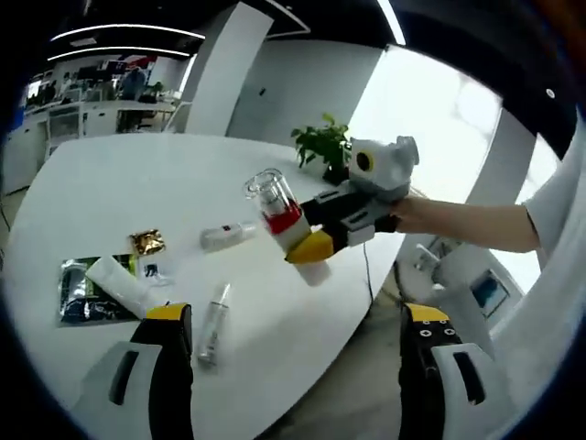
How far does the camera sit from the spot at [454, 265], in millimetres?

It's roughly 1138 millimetres from the lens.

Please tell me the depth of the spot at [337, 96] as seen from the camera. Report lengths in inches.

88.9 inches or so.

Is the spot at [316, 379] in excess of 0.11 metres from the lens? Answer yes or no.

yes

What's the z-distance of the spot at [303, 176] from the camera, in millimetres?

989 millimetres, roughly.

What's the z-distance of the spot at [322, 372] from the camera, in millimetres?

It's 211 millimetres away.

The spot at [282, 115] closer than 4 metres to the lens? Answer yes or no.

yes

